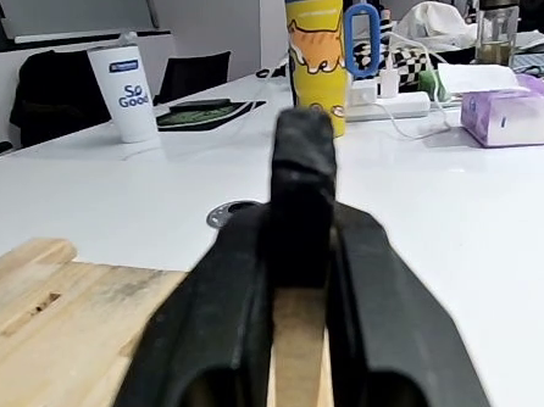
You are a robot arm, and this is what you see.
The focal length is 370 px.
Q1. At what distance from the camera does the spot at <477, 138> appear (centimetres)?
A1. 39.6 centimeters

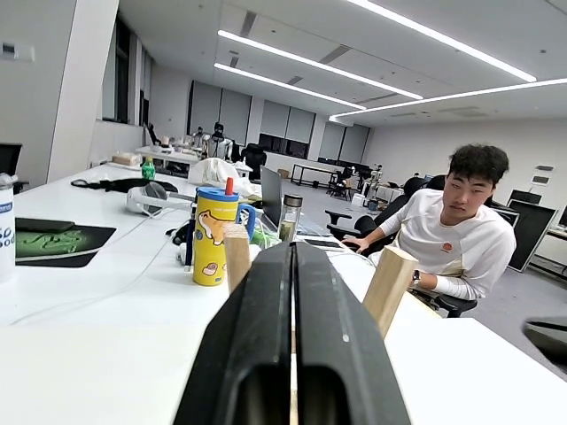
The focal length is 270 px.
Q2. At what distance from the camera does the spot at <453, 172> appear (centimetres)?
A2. 99.8 centimeters

